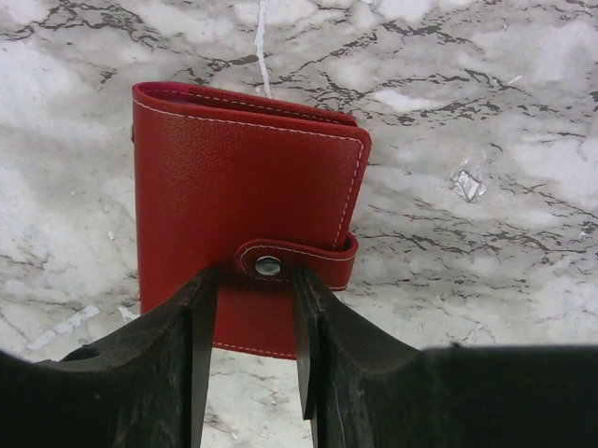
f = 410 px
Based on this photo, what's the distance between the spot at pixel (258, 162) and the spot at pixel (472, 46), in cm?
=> 7.1
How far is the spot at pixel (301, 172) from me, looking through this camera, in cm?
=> 12.5
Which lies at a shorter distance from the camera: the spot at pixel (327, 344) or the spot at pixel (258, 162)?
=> spot at pixel (327, 344)
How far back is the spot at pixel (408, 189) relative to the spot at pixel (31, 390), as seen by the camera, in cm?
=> 10.6
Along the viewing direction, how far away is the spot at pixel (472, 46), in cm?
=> 12.1
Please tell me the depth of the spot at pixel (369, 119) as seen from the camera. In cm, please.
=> 13.5
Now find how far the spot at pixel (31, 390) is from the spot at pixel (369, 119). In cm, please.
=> 12.0
